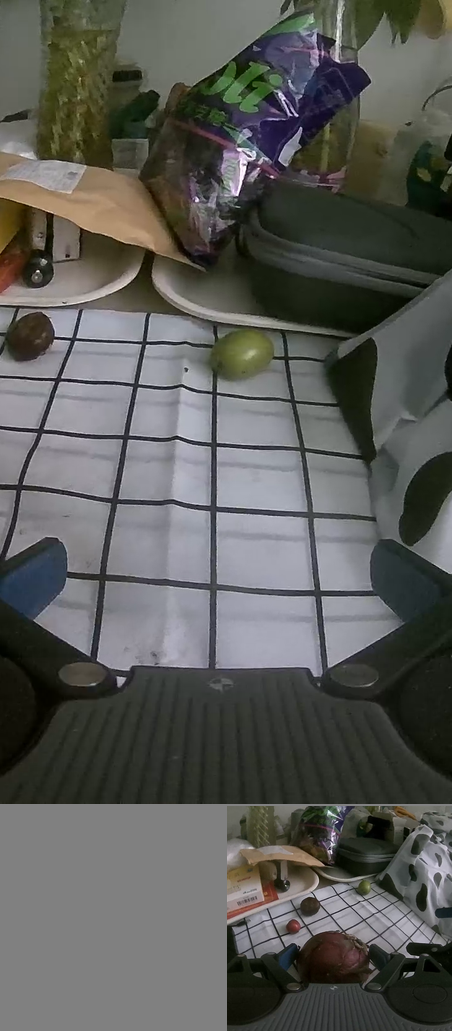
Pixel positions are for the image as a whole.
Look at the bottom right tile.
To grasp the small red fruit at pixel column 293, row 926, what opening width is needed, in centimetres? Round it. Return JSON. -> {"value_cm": 2}
